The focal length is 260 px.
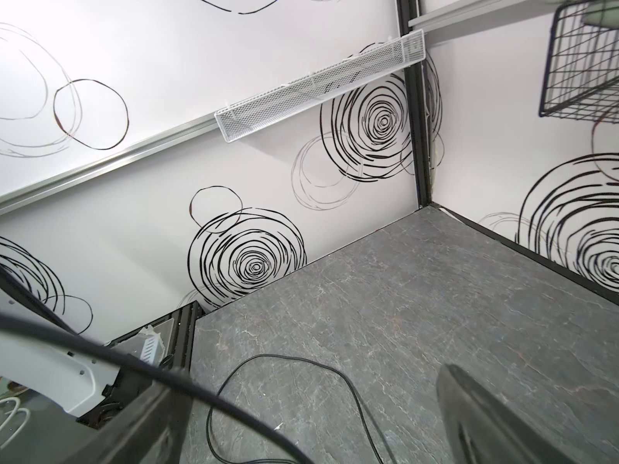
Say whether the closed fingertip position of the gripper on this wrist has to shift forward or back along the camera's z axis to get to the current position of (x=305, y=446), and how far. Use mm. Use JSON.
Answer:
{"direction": "forward", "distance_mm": 278}

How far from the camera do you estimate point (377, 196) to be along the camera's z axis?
2.509 feet

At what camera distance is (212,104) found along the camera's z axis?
0.556m

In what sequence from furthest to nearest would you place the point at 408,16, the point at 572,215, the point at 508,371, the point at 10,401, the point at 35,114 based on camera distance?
the point at 10,401 → the point at 408,16 → the point at 35,114 → the point at 572,215 → the point at 508,371

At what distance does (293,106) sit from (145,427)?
1.856 ft

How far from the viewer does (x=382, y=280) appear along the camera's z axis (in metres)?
0.573

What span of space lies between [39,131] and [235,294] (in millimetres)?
524

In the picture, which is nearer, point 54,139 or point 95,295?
point 54,139

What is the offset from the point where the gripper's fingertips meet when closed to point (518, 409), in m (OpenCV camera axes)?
(0.268, 0.163, 0.234)

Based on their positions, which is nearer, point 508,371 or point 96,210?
point 508,371

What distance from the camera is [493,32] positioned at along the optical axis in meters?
0.460

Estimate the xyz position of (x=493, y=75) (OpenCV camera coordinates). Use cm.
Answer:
(35.4, -28.1, 49.1)

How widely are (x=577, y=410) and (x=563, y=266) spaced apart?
27.6 cm

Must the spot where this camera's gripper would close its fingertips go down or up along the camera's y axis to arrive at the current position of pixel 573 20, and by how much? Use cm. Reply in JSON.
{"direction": "up", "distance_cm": 21.7}

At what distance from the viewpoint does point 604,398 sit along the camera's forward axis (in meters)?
0.310

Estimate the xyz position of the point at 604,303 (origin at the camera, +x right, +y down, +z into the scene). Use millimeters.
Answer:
(455, 103, 393)

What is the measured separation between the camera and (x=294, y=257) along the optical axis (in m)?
0.765

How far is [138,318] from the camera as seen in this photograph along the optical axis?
0.701 metres

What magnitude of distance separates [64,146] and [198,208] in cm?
26.2

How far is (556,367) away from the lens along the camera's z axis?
35.0 centimetres

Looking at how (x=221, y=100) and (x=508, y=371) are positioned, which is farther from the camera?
(x=221, y=100)

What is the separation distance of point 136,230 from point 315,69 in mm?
542

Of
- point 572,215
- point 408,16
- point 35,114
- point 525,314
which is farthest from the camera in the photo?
point 408,16

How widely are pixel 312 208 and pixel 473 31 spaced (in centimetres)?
48.8

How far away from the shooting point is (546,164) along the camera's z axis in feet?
1.526

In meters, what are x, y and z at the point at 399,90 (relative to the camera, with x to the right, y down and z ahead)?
(0.233, -0.341, 0.663)

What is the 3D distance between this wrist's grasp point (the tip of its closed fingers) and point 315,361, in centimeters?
41.4
